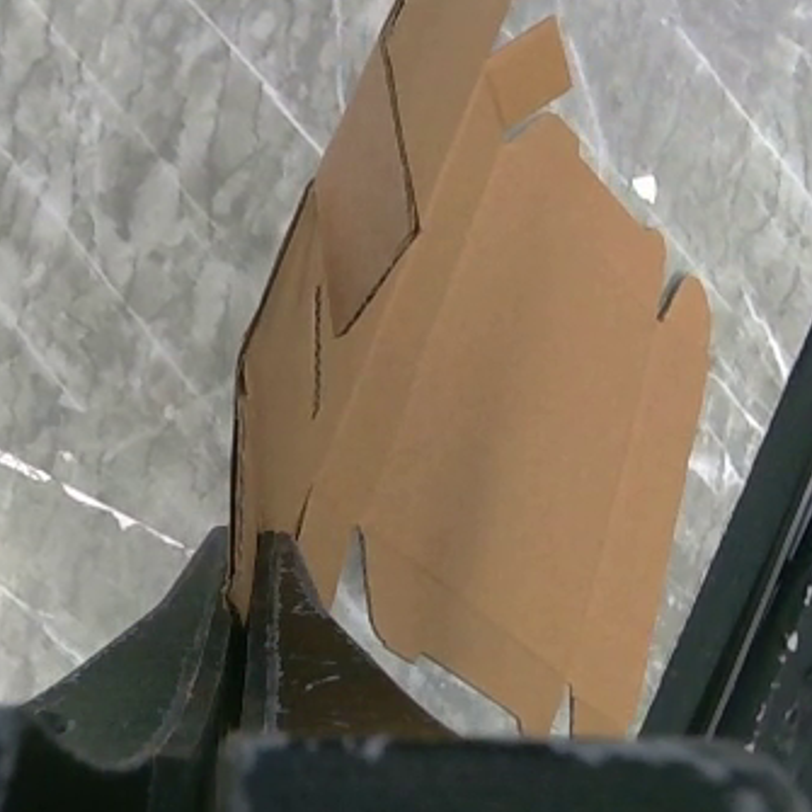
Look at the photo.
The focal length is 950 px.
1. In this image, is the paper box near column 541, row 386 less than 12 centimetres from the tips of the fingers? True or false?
false
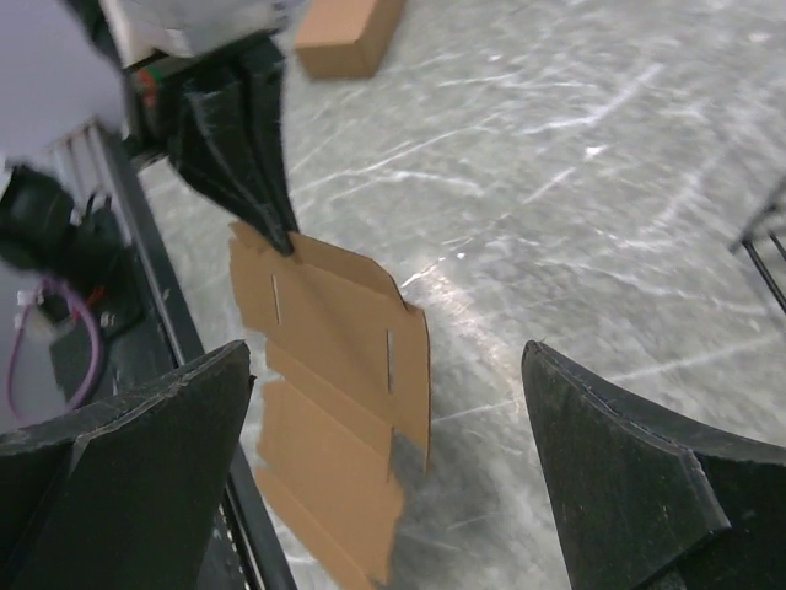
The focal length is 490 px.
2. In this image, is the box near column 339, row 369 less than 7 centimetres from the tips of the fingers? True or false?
false
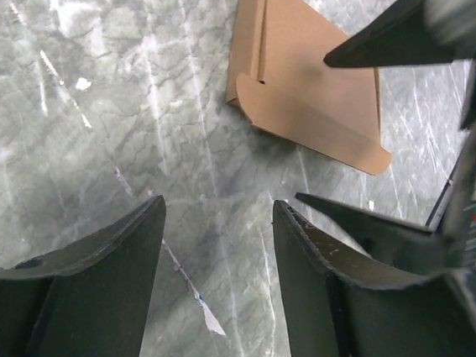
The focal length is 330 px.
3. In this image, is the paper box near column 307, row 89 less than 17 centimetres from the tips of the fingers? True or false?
true
